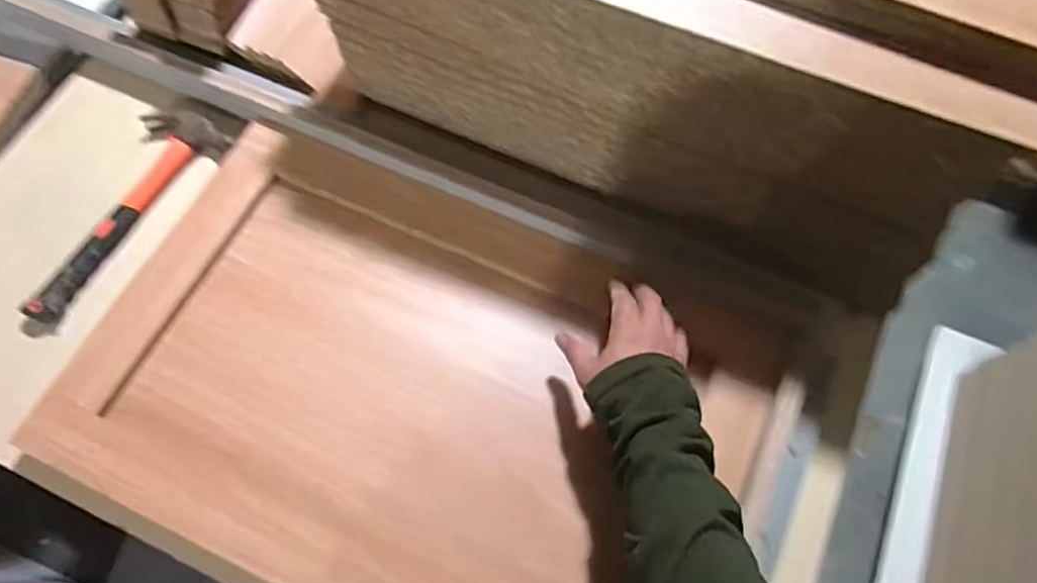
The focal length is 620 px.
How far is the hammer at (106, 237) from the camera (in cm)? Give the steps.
Opposite edges: (212, 110), (20, 308)
Actual size across the line of sight ~ 28.3 cm
Apparent size = sqrt((212 - 20)**2 + (308 - 110)**2) = 276 px
Depth = focal length * actual size / apparent size = 620 * 28.3 / 276 = 63.6 cm
